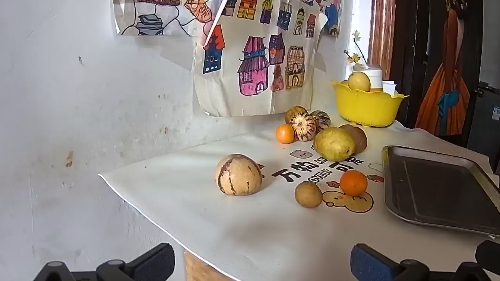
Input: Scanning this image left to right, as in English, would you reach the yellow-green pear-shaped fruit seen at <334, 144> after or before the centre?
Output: After.
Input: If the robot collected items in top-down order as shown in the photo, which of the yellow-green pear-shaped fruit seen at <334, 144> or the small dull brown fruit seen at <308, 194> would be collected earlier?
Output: The yellow-green pear-shaped fruit.
